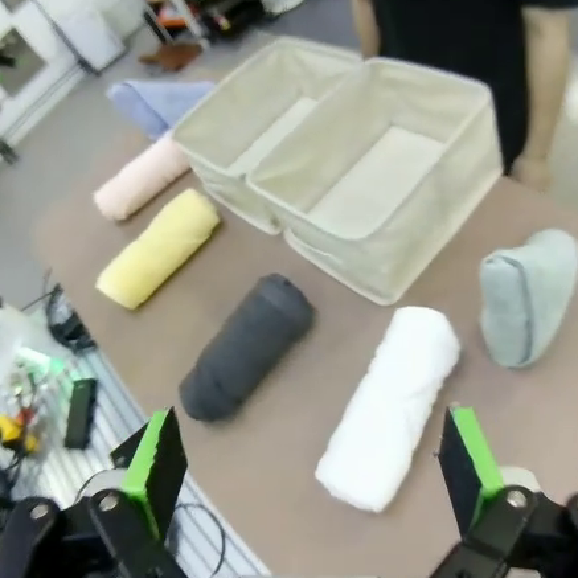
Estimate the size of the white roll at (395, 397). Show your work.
True size ≈ 21.9 cm
Opposite edges: (346, 502), (437, 310)
Apparent size = √((437 − 346)² + (502 − 310)²) = 212 px
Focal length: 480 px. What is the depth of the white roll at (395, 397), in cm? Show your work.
Depth = focal length × true size ÷ apparent size = 480 × 21.9 ÷ 212 = 49.6 cm
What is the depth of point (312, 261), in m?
0.674
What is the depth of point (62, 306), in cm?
104.7
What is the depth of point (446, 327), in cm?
49.4
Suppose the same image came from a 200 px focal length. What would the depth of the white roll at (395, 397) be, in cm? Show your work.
Depth = focal length × true size ÷ apparent size = 200 × 21.9 ÷ 212 = 20.7 cm
